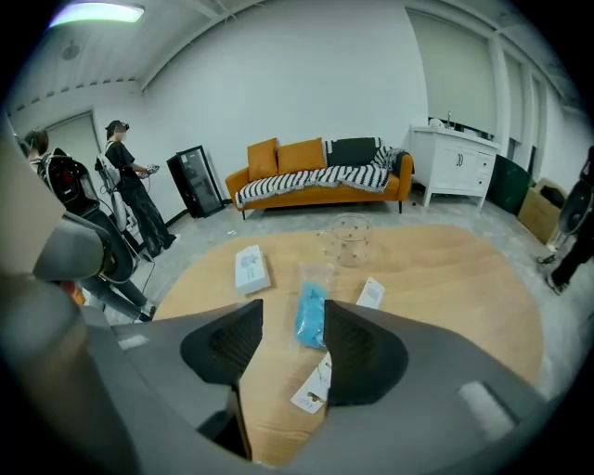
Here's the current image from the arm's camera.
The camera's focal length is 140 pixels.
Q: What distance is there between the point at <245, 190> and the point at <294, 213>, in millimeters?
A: Best guess: 579 mm.
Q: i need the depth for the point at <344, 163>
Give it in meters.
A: Close to 1.447 m.
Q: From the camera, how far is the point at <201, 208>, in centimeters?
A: Maybe 203.7 cm.
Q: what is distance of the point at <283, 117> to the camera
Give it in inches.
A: Around 54.2 in.
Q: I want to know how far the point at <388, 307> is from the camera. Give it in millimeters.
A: 210 mm, roughly.
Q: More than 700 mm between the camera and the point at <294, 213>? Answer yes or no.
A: Yes.
